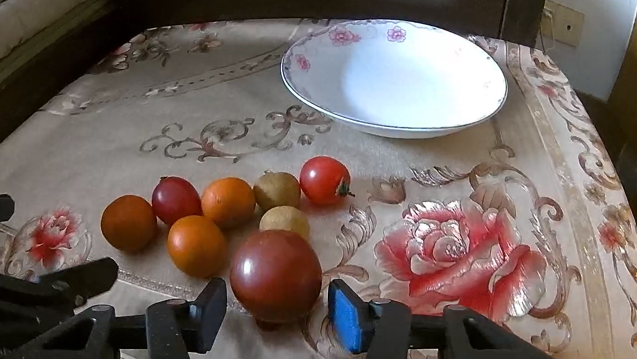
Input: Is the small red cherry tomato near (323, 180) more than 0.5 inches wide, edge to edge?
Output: yes
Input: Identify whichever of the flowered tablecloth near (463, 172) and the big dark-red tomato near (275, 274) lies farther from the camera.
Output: the flowered tablecloth
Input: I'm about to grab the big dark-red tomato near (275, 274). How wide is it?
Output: about 4.1 centimeters
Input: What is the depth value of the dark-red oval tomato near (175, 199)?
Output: about 19.4 centimeters
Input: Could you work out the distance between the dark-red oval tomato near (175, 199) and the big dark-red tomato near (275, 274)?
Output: about 8.5 centimeters
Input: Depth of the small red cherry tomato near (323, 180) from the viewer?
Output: about 19.2 centimeters
